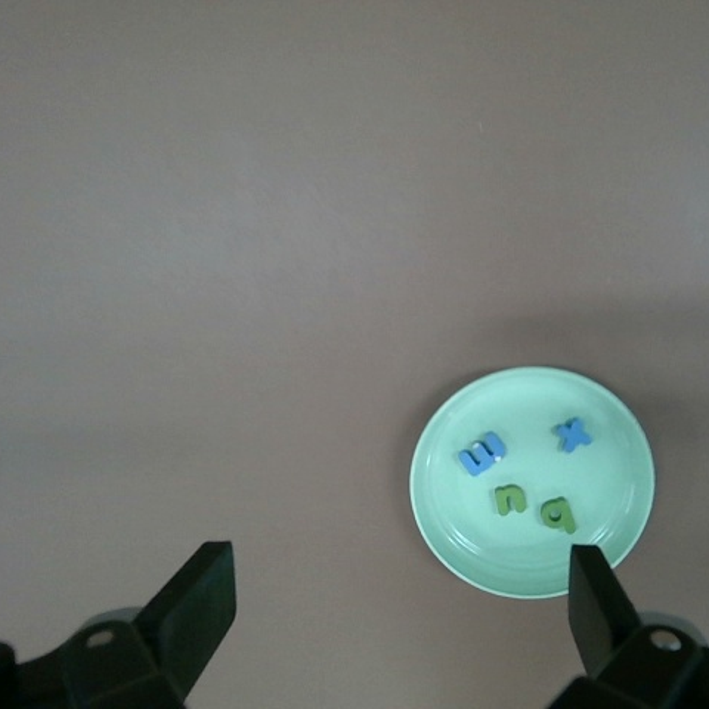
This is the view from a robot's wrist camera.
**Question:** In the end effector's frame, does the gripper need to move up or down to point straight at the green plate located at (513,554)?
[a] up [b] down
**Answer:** b

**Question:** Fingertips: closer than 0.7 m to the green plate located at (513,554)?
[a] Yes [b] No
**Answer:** a

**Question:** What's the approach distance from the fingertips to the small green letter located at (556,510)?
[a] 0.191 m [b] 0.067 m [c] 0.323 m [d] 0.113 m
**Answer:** c

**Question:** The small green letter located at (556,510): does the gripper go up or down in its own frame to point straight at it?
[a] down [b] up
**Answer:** a

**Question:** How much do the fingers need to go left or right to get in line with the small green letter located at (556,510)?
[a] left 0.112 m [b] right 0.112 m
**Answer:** b

